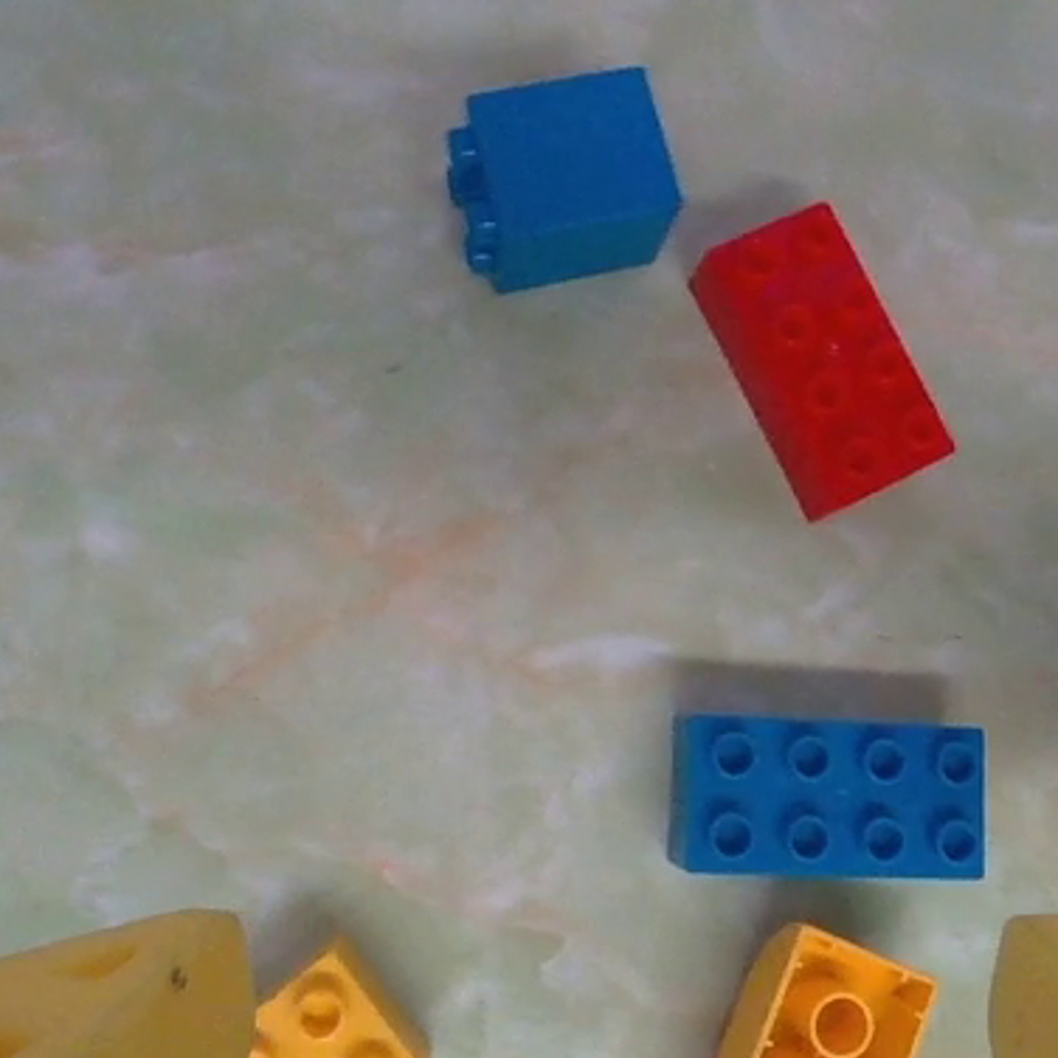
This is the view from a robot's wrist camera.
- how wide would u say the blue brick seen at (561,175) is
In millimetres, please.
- around 47 mm
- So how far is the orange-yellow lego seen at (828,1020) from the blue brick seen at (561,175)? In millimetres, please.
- around 181 mm
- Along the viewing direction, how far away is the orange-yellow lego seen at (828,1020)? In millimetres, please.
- around 226 mm
